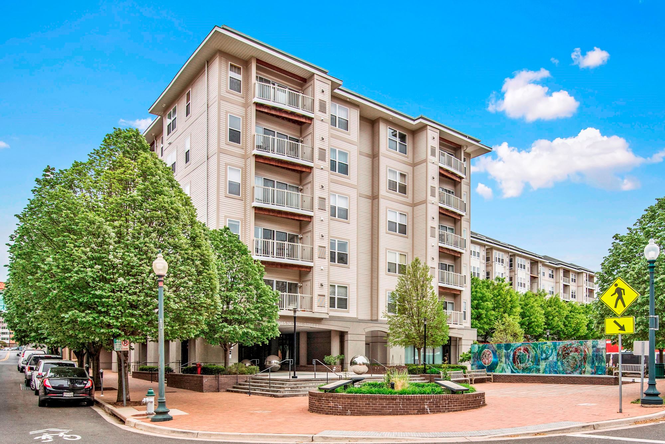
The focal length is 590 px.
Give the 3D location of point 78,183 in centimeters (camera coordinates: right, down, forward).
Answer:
(-1051, -161, 2423)

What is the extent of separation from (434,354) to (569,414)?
89.0 ft

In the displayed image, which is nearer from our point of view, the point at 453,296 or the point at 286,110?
the point at 286,110

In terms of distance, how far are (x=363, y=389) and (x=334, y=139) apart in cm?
2270

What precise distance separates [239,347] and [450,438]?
25.8m

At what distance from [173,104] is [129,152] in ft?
58.2

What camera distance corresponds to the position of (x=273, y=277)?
34.4 m

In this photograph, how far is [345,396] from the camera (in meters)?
17.3

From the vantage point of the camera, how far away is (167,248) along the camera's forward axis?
2095 cm

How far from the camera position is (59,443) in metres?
12.9

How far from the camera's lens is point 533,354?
117 ft

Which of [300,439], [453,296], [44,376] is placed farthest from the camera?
[453,296]

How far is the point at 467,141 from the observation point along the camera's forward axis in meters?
45.8

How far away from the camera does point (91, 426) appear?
16.3 meters

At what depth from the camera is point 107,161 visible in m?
23.2

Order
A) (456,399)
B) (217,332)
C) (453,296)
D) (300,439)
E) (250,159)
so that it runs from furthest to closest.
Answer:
(453,296) > (250,159) > (217,332) > (456,399) > (300,439)

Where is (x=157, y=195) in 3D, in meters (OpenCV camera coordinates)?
(-6.38, -0.97, 21.34)

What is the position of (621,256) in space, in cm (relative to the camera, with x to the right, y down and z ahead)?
(1067, 126, 2161)

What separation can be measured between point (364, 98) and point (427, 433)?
95.5ft

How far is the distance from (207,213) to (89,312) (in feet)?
45.3

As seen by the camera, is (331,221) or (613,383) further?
(331,221)

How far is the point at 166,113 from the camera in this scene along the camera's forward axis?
41219 millimetres
